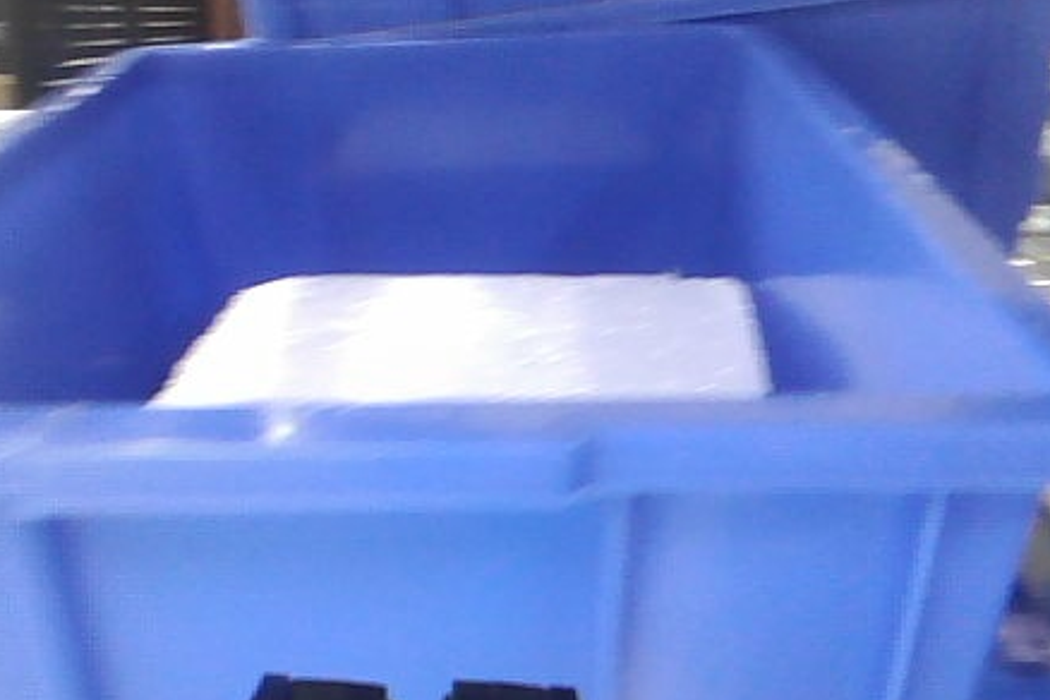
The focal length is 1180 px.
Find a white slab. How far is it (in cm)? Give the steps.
Pixel: (468, 341)
Endpoints: (194, 344), (762, 333)
Size in pixels = sqrt((762 - 194)^2 + (344 - 333)^2) = 568 px
Actual size ≈ 25.2 cm
Distance from the camera = focal length * actual size / size in pixels = 1180 * 25.2 / 568 = 52.4 cm
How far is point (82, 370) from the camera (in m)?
0.534
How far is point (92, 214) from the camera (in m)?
0.554
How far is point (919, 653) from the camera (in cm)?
28.3
